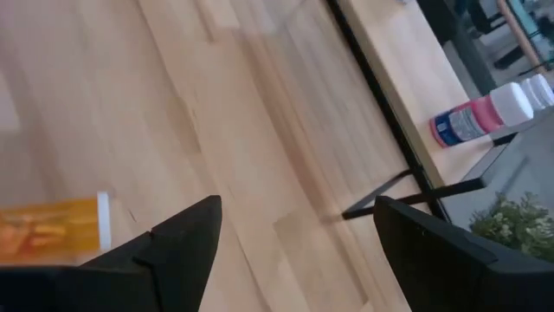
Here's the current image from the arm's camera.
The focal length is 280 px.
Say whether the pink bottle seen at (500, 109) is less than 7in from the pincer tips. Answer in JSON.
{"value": false}
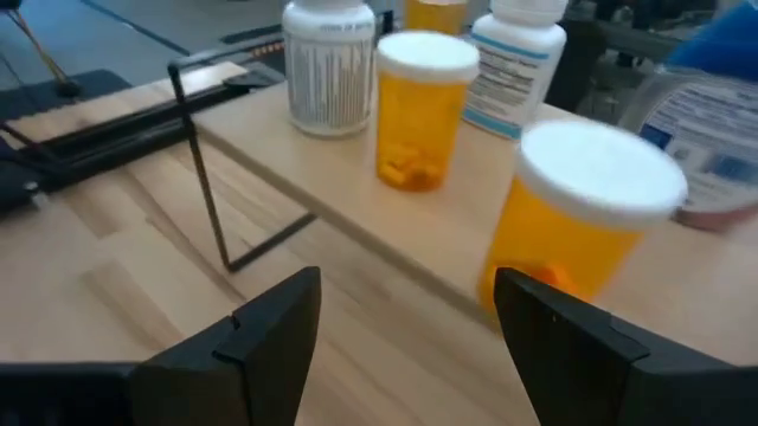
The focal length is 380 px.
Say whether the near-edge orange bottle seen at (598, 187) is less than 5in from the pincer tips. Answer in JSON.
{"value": true}
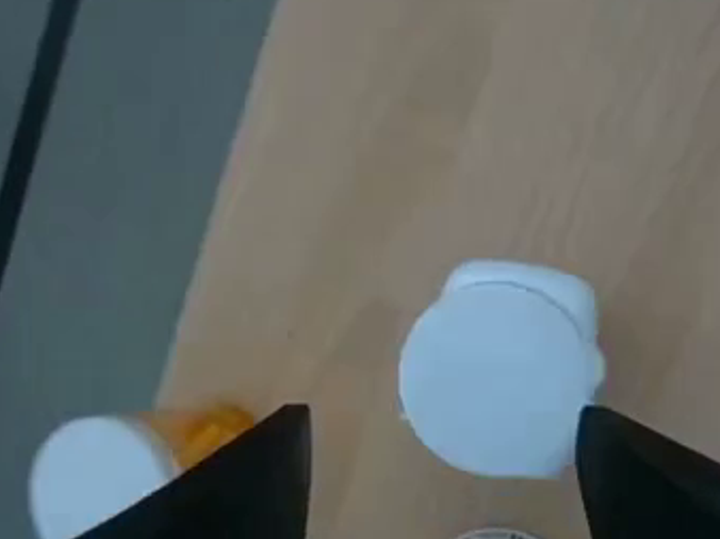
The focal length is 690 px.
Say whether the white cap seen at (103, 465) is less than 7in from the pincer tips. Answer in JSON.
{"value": true}
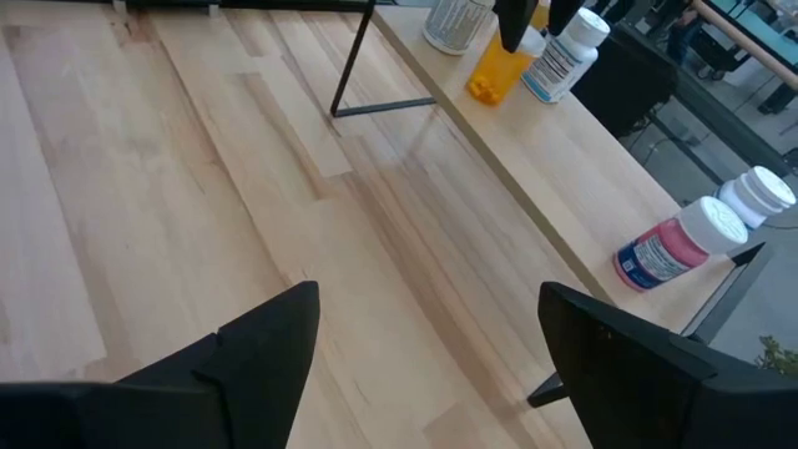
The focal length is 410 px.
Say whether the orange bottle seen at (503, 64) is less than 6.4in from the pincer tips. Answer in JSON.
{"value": false}
